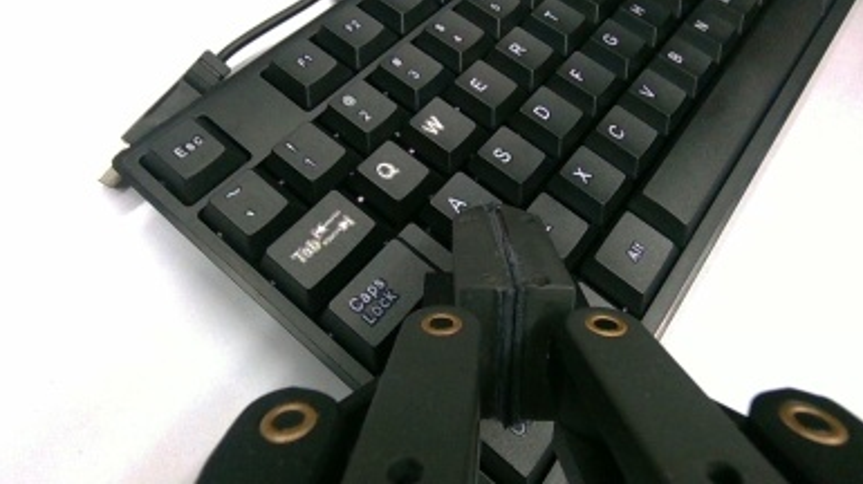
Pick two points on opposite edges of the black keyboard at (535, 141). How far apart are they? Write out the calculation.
Actual size ≈ 18.6 cm
Opposite edges: (158, 206), (797, 96)
Size in the image = √((797 - 158)² + (206 - 96)²) = 648 px
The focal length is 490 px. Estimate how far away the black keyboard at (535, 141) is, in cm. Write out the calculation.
Distance = focal length × actual size / size in the image = 490 × 18.6 / 648 = 14.1 cm
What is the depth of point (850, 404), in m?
0.12
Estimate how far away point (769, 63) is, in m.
0.15
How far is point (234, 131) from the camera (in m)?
0.12
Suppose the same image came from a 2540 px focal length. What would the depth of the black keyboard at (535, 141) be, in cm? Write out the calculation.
Distance = focal length × actual size / size in the image = 2540 × 18.6 / 648 = 72.9 cm
